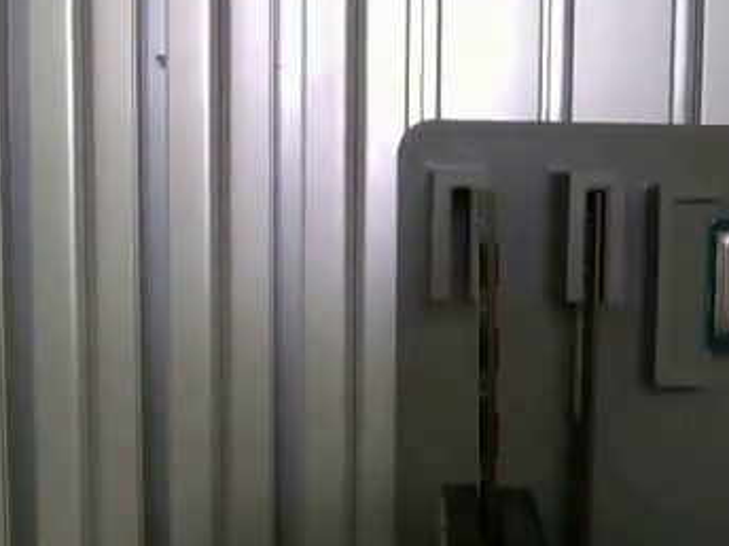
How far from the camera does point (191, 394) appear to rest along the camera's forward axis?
0.254m

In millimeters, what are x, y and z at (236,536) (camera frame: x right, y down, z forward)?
(-38, 80, 257)

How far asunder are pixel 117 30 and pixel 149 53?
11 mm

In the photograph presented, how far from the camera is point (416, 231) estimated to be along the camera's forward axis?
0.779 feet

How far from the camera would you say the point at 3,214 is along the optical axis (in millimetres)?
252

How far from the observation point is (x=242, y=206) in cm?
24.9

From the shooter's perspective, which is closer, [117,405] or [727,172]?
[727,172]

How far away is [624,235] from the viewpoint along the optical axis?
23.3 cm

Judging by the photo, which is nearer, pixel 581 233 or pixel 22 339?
pixel 581 233

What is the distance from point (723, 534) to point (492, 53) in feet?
0.521

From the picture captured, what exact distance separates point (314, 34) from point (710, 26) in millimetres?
117

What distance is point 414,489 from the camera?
0.246m

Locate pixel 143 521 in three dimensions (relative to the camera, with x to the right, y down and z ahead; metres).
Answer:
(-0.066, 0.075, 0.259)

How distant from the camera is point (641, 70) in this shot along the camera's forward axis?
0.788 ft

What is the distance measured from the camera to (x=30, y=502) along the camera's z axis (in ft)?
0.852

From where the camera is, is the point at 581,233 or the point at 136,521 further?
the point at 136,521

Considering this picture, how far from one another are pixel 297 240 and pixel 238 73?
0.169 ft
